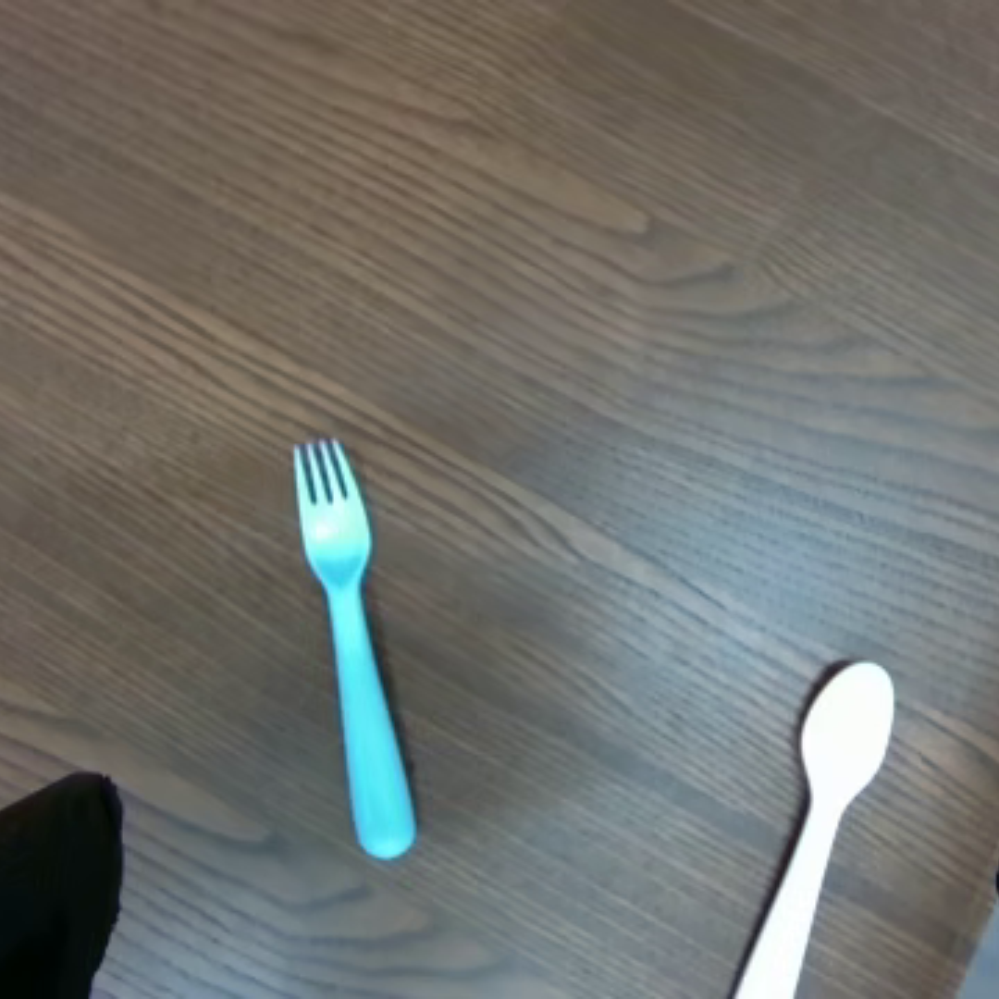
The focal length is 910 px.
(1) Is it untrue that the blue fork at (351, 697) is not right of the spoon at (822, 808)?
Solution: no
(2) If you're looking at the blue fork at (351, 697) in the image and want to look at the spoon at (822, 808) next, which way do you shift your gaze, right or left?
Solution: right
